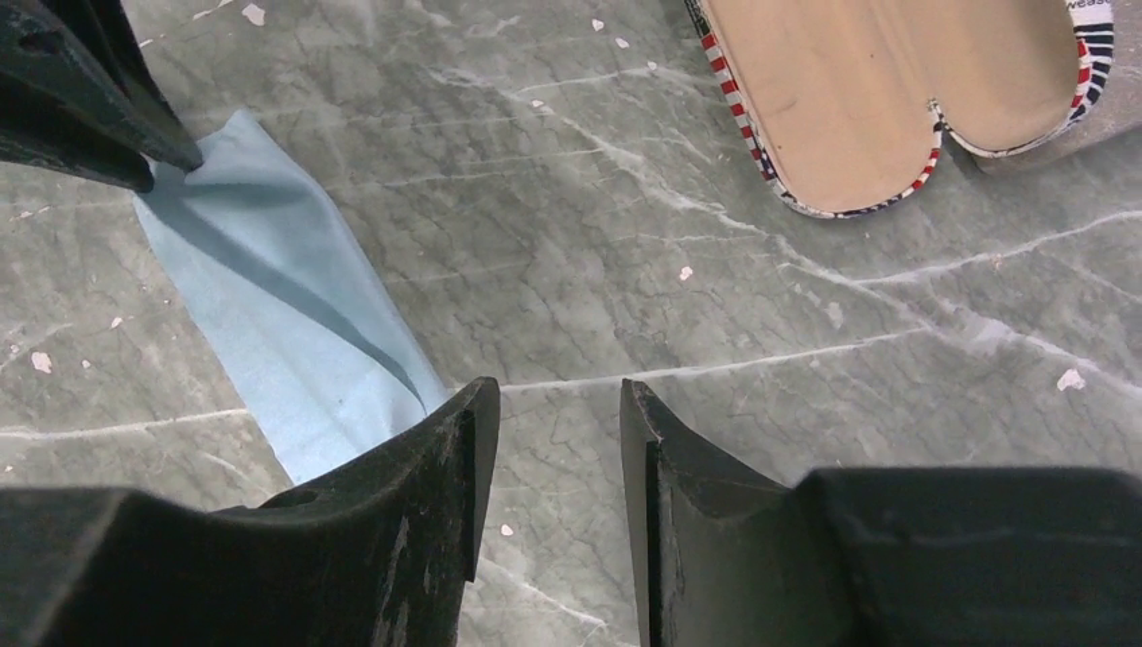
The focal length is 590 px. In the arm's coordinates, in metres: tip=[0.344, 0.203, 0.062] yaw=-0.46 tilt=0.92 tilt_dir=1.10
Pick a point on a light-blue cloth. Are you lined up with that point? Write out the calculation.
Light-blue cloth: at (295, 316)
Where the gripper would land if it went straight down: (565, 383)
Error right in the image ≈ -0.093 m
Error up in the image ≈ 0.024 m
Image right, in the arm's axes = (cos(yaw), sin(yaw)) = (cos(-0.46), sin(-0.46)) = (0.896, -0.444)
Image up, in the arm's axes = (-sin(yaw), cos(yaw)) = (0.444, 0.896)
Move = error right · image right + error up · image up = -0.093 · (0.896, -0.444) + 0.024 · (0.444, 0.896) = (-0.073, 0.063) m
Goal = tip + move = (0.344, 0.203) + (-0.073, 0.063) = (0.271, 0.266) m
Distance to move = √((-0.073)² + 0.063²) = 0.096 m
Lined up (within 0.02 m)? 0.096 ≥ 0.02, so no
